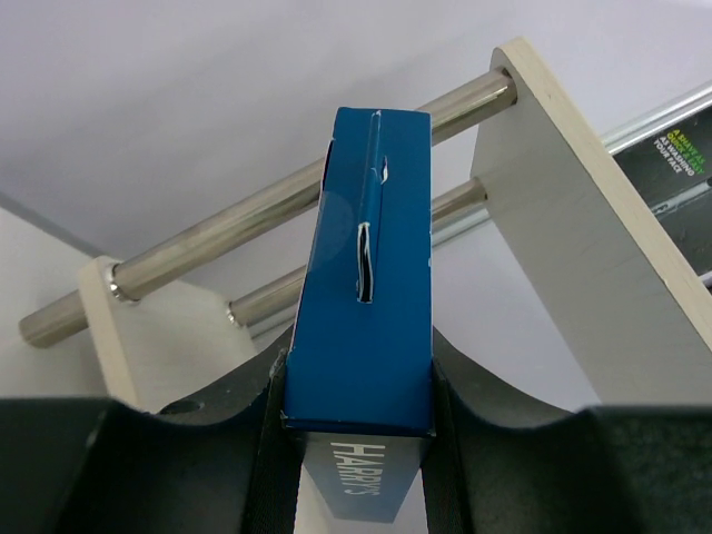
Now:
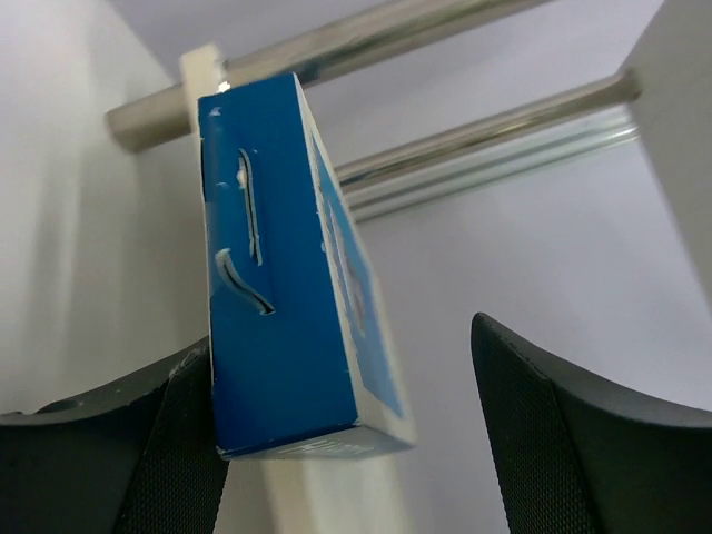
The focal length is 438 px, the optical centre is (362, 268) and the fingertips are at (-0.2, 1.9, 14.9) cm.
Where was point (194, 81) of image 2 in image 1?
[87, 288]
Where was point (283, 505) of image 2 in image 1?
out of view
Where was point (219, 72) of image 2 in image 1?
[110, 275]
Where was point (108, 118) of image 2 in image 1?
[21, 325]
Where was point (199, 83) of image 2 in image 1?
[92, 289]
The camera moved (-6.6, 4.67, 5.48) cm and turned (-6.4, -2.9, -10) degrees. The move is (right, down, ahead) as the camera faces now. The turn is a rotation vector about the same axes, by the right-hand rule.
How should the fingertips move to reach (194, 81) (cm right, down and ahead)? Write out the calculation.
Same point in image 1: (87, 288)
Lens distortion: small
With the camera's turn undone = (87, 288) rotated by (6.4, 2.9, 10) degrees = (120, 194)
Shift in y = 194 - 81 = 113 px
Pixels from centre = 194 - 268 = -74 px
Depth = (focal length · move down - pixels from centre · move ahead) / shift = (438 · 4.67 - (-74) · 5.48) / 113 = (2045.46 - (-405.52)) / 113 = 2450.98 / 113 = 21.7 cm
Right of the camera ≈ -8.5 cm
Down from the camera ≈ -9.4 cm
From the fingertips = (right, down, depth) - fingertips = (-8.5, -9.4, 21.7) - (-0.2, 1.9, 14.9) = (-8.3, -11.3, 6.8) cm
Between the fingers? no
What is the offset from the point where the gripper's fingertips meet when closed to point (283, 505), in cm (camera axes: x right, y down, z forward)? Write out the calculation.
Same point in image 1: out of view, so can't triangulate
Depth ≈ 16.9 cm
Right of the camera = (x - centre x) · depth / focal length = (283 - 362) · 16.9 / 438 = -3.0 cm
Down from the camera = (y - centre y) · depth / focal length = (505 - 268) · 16.9 / 438 = 9.1 cm
From the fingertips = (right, down, depth) - fingertips = (-3.0, 9.1, 16.9) - (-0.2, 1.9, 14.9) = (-2.8, 7.2, 2.0) cm
Between the fingers? no
